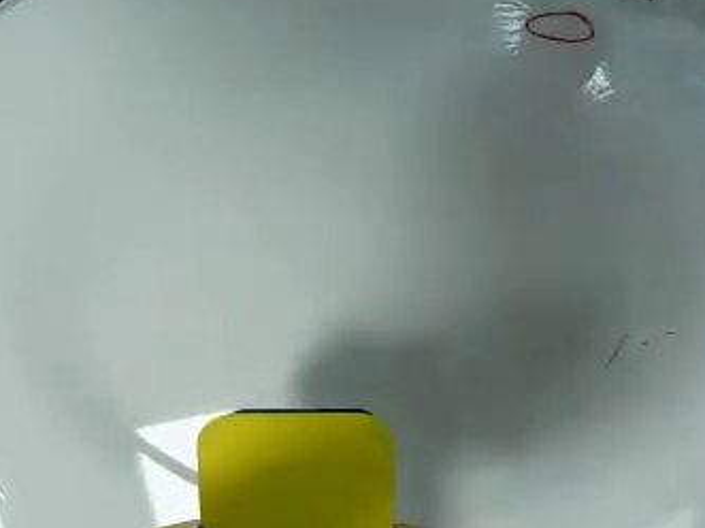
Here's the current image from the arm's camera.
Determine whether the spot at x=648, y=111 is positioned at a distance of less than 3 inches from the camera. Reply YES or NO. NO
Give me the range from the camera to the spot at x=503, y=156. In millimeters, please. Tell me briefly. The spot at x=503, y=156 lies at roughly 181 millimeters from the camera.
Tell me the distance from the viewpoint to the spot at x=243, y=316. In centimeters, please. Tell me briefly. In this image, the depth of the spot at x=243, y=316 is roughly 17.0 centimeters.
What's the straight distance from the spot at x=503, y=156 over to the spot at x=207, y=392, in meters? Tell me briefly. Taking depth into account, the spot at x=503, y=156 and the spot at x=207, y=392 are 0.156 meters apart.
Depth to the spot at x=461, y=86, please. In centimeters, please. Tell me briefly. The estimated depth of the spot at x=461, y=86 from the camera is 18.6 centimeters.
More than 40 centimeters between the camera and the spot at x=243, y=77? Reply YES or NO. NO
